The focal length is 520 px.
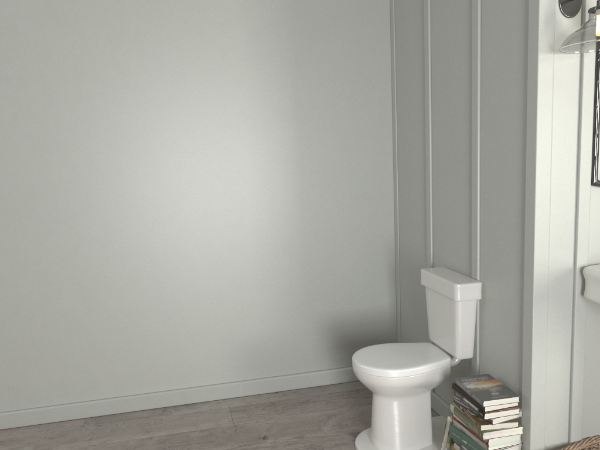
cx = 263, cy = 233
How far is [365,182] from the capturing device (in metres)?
2.92

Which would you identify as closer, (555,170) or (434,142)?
(555,170)

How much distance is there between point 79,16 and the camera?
2542 mm

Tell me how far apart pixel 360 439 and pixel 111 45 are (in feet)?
7.41

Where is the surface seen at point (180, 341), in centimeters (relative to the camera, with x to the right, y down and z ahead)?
(-46, 60, 286)

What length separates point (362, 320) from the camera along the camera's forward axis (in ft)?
9.95

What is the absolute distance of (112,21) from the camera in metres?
2.57

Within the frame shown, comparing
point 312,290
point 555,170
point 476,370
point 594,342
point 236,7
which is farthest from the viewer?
point 312,290

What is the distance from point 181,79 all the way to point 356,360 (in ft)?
5.35

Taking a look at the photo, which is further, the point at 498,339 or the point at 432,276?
the point at 432,276

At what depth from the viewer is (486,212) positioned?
2105 millimetres

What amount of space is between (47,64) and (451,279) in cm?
216

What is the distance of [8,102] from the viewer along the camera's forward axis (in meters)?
2.54

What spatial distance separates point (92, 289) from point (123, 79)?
1097 mm

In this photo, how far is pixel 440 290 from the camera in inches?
89.5

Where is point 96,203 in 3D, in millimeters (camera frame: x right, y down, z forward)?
(-865, -153, 2678)

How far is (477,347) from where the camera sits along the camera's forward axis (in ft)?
7.34

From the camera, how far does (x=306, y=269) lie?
2930 millimetres

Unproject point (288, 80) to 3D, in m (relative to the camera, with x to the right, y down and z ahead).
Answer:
(0.13, -0.81, 2.76)

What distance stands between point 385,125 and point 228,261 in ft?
3.79

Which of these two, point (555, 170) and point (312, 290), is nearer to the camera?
point (555, 170)

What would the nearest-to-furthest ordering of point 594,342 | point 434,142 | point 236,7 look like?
point 594,342, point 434,142, point 236,7

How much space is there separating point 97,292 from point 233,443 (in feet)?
3.43
